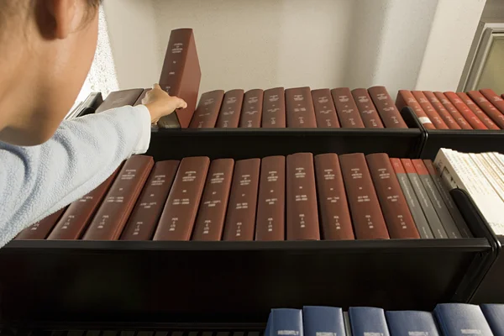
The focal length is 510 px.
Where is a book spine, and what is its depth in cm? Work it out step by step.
Location: (332, 199)
Opposite edges: (324, 154), (339, 239)
Apparent size = √((339 - 324)² + (239 - 154)²) = 86 px
Physical size ≈ 18.7 cm
Distance = focal length × physical size / apparent size = 510 × 18.7 / 86 = 110.9 cm
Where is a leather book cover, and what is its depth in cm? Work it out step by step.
Location: (181, 76)
Opposite edges: (179, 127), (183, 28)
Apparent size = √((183 - 179)² + (127 - 28)²) = 99 px
Physical size ≈ 26.7 cm
Distance = focal length × physical size / apparent size = 510 × 26.7 / 99 = 137.5 cm
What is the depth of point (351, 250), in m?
0.955
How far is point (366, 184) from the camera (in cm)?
112.9
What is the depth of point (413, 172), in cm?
117.9
